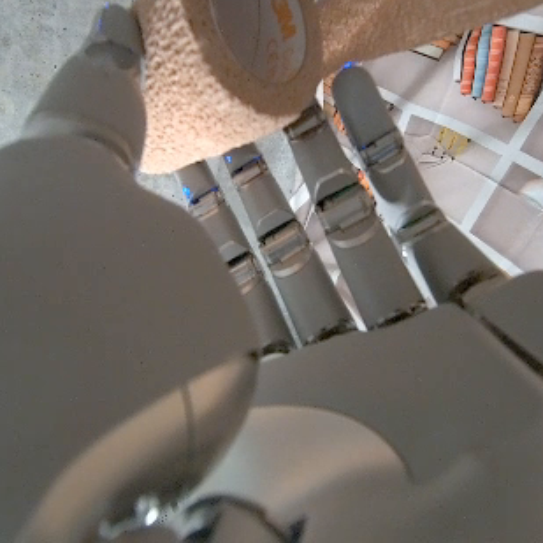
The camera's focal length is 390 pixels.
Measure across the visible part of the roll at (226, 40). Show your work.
Physical size ≈ 4.9 cm
Edge pixels: (144, 44), (318, 36)
Size in the image = √((318 − 144)² + (44 − 36)²) = 174 px
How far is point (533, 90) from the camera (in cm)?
56.4
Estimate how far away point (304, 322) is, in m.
0.115
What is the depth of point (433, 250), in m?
0.103
